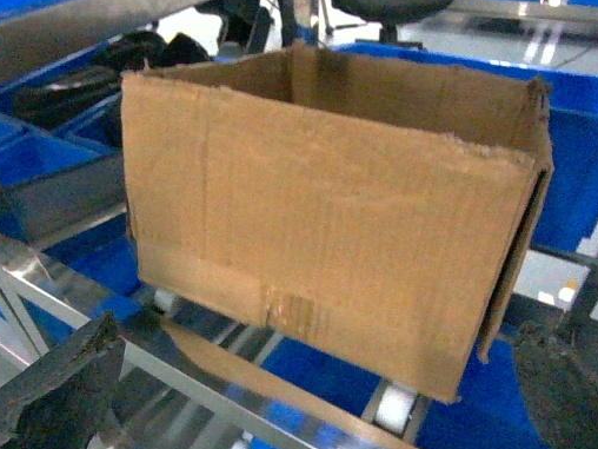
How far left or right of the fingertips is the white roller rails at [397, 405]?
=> Right by 8.3 centimeters
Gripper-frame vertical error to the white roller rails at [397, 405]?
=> Down by 23.2 centimeters
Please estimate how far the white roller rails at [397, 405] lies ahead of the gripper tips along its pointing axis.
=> 16.5 centimeters
